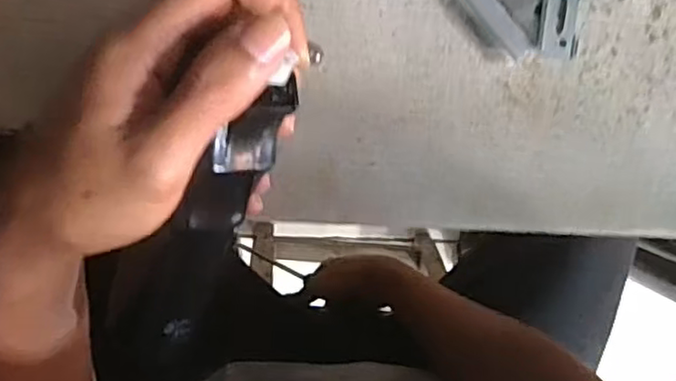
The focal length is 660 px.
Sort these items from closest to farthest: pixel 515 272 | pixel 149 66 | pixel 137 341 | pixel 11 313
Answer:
pixel 149 66 < pixel 11 313 < pixel 515 272 < pixel 137 341

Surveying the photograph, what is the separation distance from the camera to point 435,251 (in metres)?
1.132

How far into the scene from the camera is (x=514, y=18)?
0.307 metres

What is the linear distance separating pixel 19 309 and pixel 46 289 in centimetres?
1.3

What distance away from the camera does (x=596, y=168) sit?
32.5 cm

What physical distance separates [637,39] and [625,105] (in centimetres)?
3.2

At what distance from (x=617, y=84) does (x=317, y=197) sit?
0.513 feet

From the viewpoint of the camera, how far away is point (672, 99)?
1.039 feet

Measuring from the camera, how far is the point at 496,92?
315 mm

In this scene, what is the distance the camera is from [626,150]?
1.061 ft

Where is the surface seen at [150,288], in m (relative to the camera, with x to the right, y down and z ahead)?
(-0.243, 0.127, 0.875)

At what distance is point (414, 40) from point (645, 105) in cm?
11.8

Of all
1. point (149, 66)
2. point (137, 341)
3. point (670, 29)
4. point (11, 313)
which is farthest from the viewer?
point (137, 341)

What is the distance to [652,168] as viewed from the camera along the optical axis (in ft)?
1.065

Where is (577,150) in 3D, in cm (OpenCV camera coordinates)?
(12.0, -2.0, 32.4)

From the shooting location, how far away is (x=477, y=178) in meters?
0.322

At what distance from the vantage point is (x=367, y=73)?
315 millimetres

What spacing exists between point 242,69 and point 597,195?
0.194 metres

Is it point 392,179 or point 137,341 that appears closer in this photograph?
point 392,179

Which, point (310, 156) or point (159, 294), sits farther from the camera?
point (159, 294)

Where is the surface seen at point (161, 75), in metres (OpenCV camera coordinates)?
(-0.064, -0.042, 0.244)

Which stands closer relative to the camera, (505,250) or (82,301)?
(82,301)

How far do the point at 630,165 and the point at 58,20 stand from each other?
0.281m
